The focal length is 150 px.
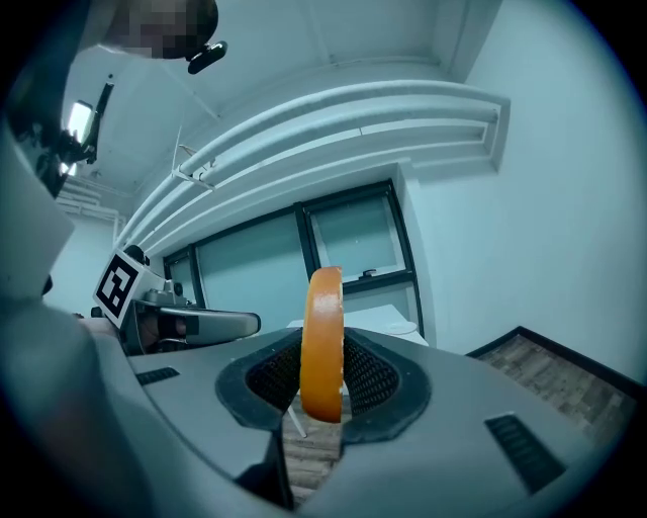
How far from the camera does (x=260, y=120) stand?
2.126 feet

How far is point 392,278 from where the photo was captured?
1.274 meters

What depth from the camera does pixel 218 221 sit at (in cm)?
133.0

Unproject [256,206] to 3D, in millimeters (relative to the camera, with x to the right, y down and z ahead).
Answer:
(-618, -449, 1274)

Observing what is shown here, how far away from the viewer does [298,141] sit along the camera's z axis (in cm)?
85.8

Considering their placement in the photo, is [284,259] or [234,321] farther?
[284,259]

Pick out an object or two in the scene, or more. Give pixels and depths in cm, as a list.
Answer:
- bread (324, 339): 7.8 cm

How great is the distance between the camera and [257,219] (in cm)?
152.8

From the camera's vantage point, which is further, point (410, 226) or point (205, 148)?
point (410, 226)

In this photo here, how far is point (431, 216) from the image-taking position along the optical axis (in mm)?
961

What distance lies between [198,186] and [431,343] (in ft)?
7.667

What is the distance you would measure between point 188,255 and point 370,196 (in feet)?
8.001

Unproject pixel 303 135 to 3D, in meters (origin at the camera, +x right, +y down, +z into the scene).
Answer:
(-0.135, -0.777, 0.821)

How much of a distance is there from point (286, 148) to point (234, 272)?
4.703ft

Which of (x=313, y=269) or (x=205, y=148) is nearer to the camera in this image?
(x=205, y=148)

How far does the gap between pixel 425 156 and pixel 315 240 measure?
3.949ft

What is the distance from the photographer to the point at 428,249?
0.949 metres

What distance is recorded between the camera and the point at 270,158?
3.450 ft
